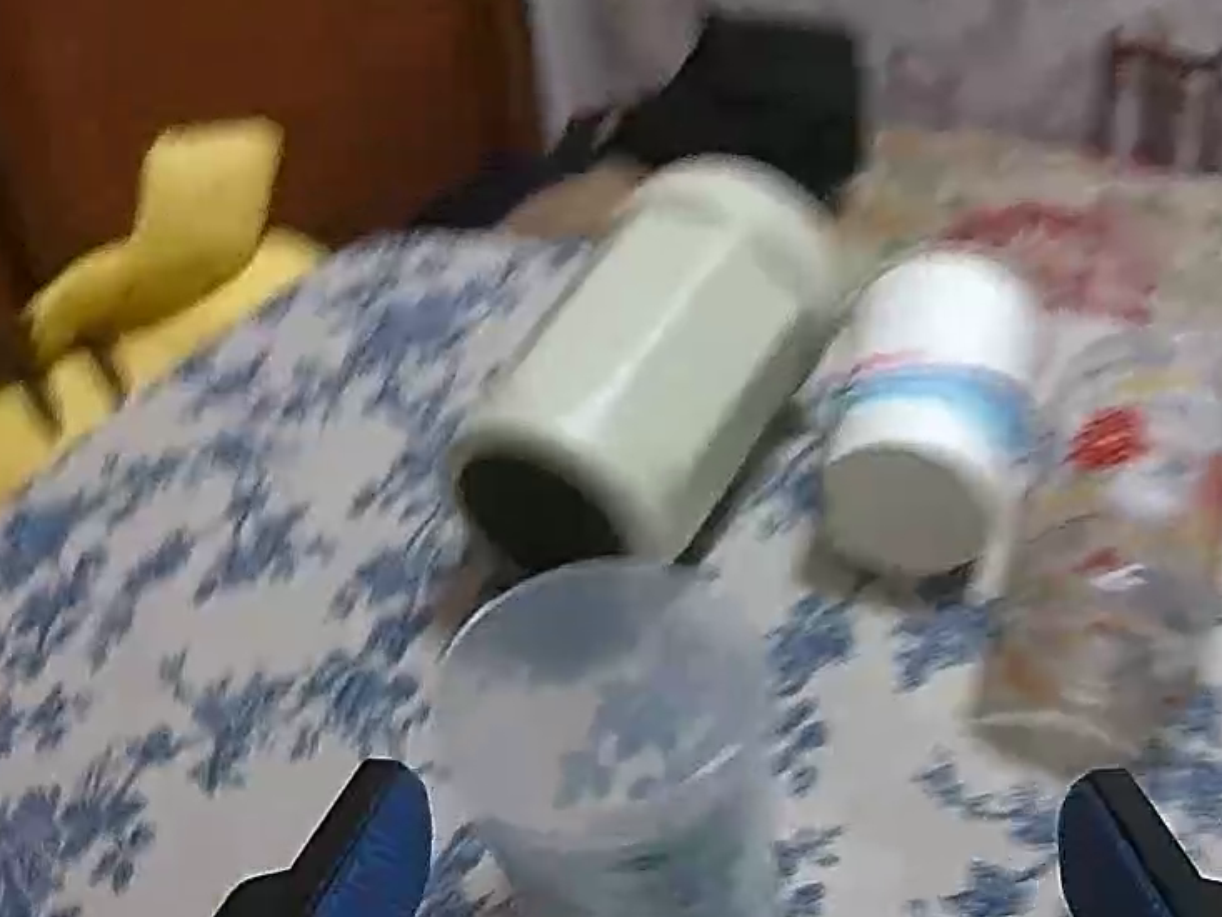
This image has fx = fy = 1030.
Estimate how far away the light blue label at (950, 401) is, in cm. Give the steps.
True size ≈ 5.3 cm
Opposite edges: (852, 376), (1028, 422)
Size in the image = √((1028 - 852)² + (422 - 376)²) = 182 px
Distance = focal length × true size / size in the image = 1030 × 5.3 / 182 = 30.0 cm
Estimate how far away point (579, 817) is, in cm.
15.4
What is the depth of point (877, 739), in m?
0.252
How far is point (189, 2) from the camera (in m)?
0.827
